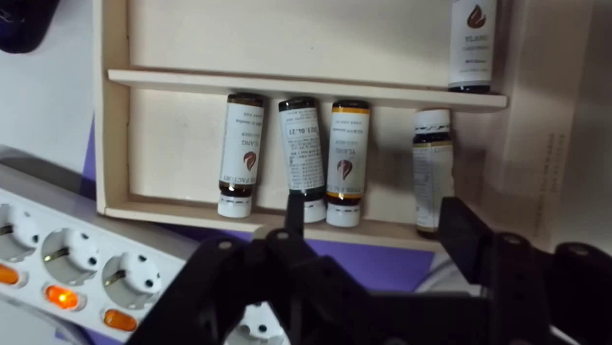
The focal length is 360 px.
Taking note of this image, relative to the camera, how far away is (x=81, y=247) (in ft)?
0.799

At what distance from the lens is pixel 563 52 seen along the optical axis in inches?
7.79

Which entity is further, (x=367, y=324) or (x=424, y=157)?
(x=424, y=157)

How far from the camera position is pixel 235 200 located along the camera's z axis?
23.0cm

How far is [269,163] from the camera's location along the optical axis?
9.64 inches

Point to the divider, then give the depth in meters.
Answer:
[307, 89], 0.216 meters

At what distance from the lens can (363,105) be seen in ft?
0.734

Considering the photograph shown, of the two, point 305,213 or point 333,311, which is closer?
point 333,311

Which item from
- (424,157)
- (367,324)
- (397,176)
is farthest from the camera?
(397,176)

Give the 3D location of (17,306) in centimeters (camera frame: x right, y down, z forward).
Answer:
(-22.2, 10.3, 27.8)

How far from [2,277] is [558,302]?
0.309 meters

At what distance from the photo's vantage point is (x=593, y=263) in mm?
107

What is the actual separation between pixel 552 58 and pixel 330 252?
0.179 m

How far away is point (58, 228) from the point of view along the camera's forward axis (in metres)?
0.229

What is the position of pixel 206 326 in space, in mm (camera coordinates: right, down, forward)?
(-25, 38, 89)

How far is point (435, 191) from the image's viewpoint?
0.712 feet

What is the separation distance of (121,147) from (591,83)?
0.311 metres

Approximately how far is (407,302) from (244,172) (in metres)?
0.152
